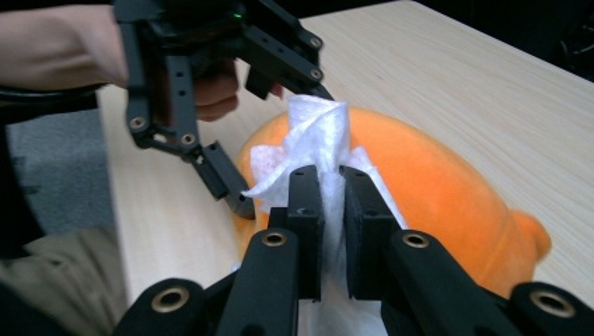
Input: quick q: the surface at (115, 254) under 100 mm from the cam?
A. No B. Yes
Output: A
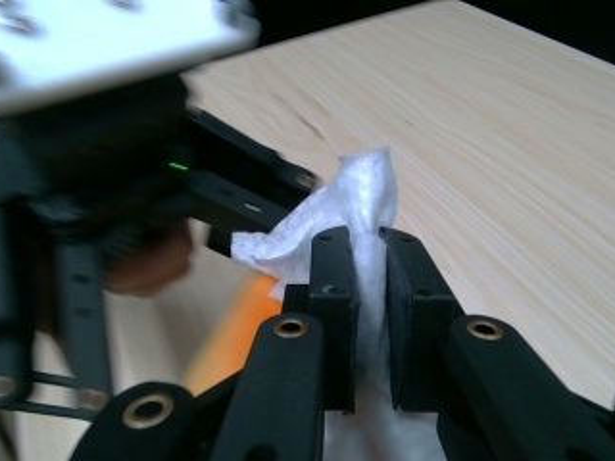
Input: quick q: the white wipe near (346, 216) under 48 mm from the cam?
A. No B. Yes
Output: A
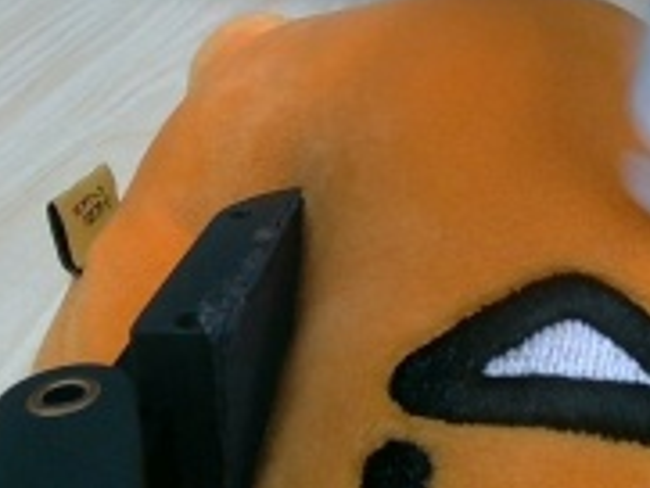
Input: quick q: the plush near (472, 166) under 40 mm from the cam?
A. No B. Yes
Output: A
